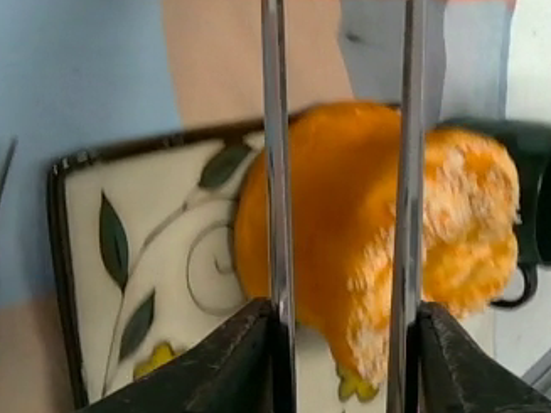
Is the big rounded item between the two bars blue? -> No, it's orange.
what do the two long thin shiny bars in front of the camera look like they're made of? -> Shiny metal
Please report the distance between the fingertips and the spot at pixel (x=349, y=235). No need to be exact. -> 94 millimeters
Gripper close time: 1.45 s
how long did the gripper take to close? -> The gripper took 1.45 s to close.
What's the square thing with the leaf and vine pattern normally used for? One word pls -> Serving
